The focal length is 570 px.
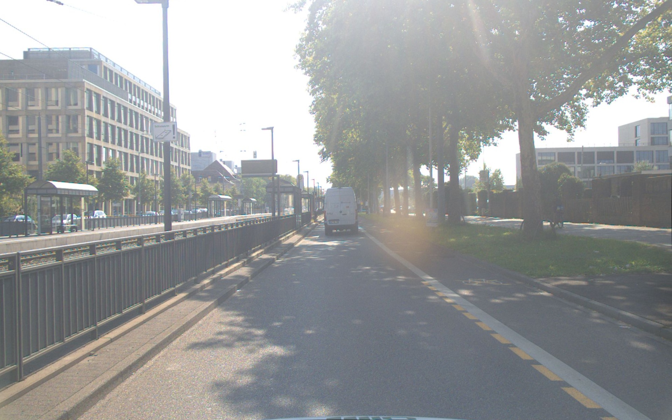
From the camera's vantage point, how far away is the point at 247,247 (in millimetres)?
15586

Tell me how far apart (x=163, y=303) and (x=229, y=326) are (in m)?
1.24

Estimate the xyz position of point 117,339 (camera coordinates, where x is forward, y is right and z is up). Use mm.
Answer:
(5948, -2358, -1333)

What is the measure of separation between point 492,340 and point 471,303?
8.66ft

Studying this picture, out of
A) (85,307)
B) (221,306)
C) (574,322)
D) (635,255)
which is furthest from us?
(635,255)

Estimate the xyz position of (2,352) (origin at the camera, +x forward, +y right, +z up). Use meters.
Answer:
(4.13, -2.48, -1.02)

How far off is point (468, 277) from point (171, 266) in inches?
265

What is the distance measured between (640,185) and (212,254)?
25367 mm

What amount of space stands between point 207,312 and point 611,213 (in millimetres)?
29709

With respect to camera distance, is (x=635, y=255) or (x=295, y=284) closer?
(x=295, y=284)

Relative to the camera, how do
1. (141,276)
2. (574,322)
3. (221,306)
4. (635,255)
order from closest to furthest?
(141,276)
(574,322)
(221,306)
(635,255)

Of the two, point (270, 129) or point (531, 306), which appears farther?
point (270, 129)

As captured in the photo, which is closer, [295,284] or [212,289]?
[212,289]

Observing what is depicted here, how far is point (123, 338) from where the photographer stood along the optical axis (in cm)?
611

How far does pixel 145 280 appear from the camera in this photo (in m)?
7.26

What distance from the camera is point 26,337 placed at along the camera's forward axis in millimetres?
4471

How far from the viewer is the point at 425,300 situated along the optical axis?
9471mm

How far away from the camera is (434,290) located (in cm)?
1059

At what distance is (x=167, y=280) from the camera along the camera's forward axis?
823cm

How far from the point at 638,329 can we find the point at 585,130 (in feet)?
94.9

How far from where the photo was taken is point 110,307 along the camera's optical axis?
20.1 ft

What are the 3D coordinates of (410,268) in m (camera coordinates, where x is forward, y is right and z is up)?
(14.44, 1.75, -1.51)

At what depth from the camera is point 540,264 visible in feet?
42.7
